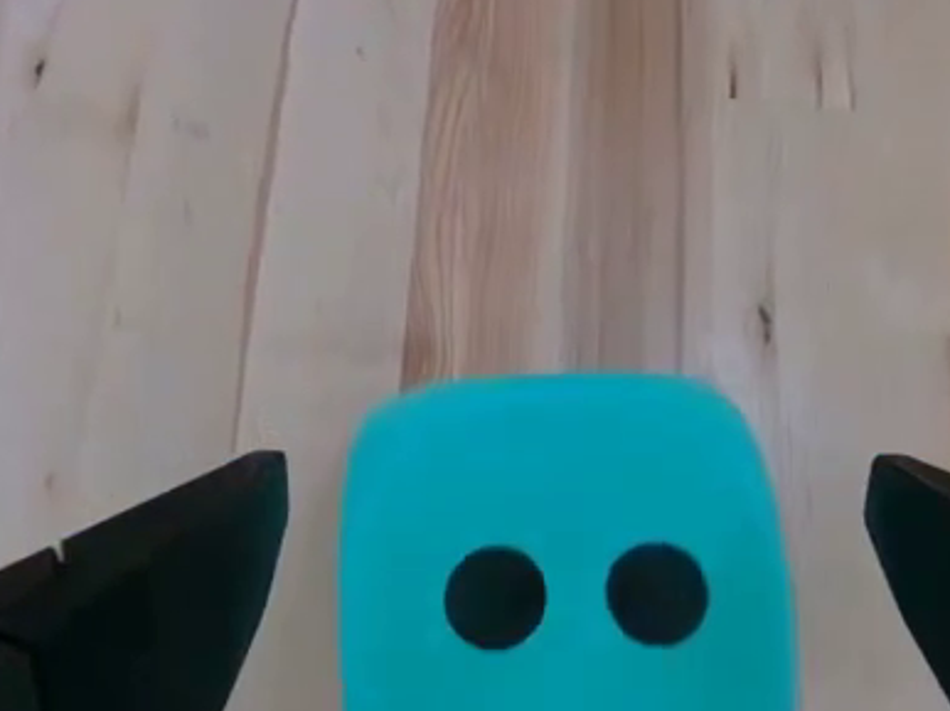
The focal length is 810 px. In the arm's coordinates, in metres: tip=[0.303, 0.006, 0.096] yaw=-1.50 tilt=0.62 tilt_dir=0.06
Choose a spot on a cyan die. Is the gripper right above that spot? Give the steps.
Cyan die: pixel (567, 579)
Where the gripper would land: (568, 500)
Error right in the picture ≈ -0.001 m
Error up in the picture ≈ -0.013 m
Picture right, in the arm's axes = (cos(yaw), sin(yaw)) = (cos(-1.50), sin(-1.50)) = (0.071, -0.997)
Picture up, in the arm's axes = (-sin(yaw), cos(yaw)) = (0.997, 0.071)
Move = error right · picture right + error up · picture up = -0.001 · (0.071, -0.997) + (-0.013) · (0.997, 0.071) = (-0.013, 0.000) m
New position = tip + move = (0.303, 0.006) + (-0.013, 0.000) = (0.290, 0.006) m
Length of the move = √((-0.013)² + 0.000²) = 0.013 m
Lined up (within 0.02 m)? 0.013 < 0.02, so yes
